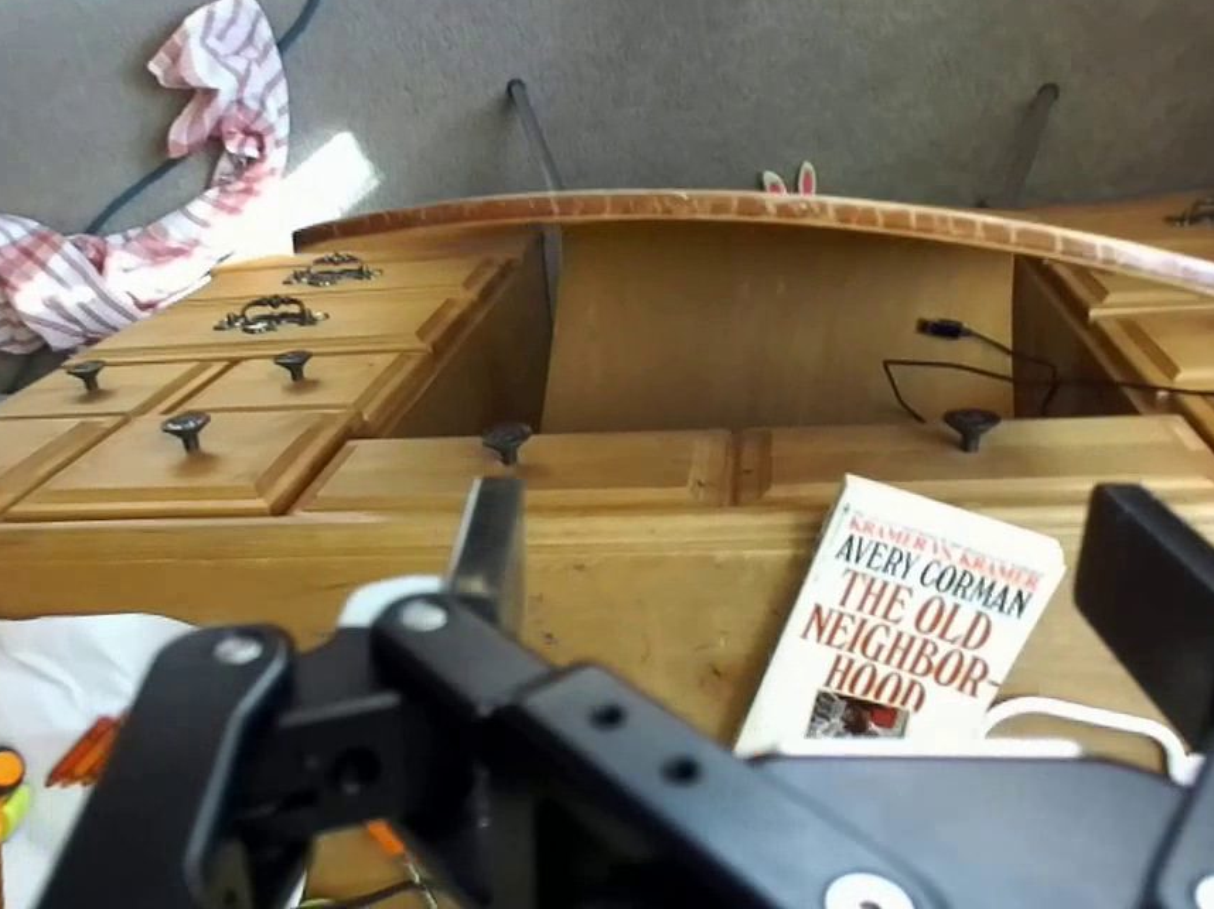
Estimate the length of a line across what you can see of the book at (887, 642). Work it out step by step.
True span ≈ 10.7 cm
Edges: (793, 604), (999, 688)
Apparent span = √((999 - 793)² + (688 - 604)²) = 222 px
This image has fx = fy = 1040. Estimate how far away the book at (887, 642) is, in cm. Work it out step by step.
Depth = focal length · true span / apparent span = 1040 · 10.7 / 222 = 50.1 cm
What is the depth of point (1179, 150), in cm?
109.9
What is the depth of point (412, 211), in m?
0.430
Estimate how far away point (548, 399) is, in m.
0.898
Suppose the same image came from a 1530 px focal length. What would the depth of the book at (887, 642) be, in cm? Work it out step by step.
Depth = focal length · true span / apparent span = 1530 · 10.7 / 222 = 73.7 cm
